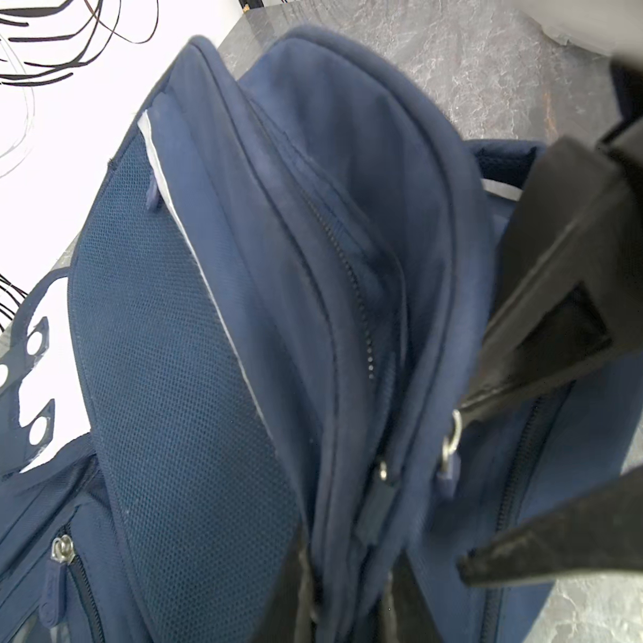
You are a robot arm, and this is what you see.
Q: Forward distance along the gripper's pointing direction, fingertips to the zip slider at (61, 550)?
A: around 6.0 cm
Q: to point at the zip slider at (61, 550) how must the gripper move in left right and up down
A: left: 14.8 cm, down: 9.5 cm
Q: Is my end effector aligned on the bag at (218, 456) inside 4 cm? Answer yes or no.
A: no
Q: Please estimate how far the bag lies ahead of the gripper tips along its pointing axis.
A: around 4.6 cm
